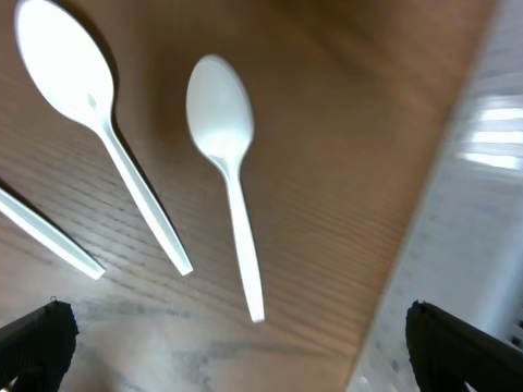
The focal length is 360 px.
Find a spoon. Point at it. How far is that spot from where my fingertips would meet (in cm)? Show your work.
Where the fingertips would meet: at (233, 321), depth ~ 9.5 cm
Spoon: at (218, 108), depth ~ 20.6 cm
Forward = object depth - fingertip depth = 20.6 - 9.5 = 11.1 cm
Right of the fingertips ~ -1.0 cm
Down from the fingertips ~ -8.5 cm
Distance = sqrt(forward**2 + right**2 + down**2) = sqrt(11.1**2 + (-1.0)**2 + (-8.5)**2) = 14.0 cm
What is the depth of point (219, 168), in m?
0.217
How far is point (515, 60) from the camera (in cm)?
20.0
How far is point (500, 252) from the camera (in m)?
0.166
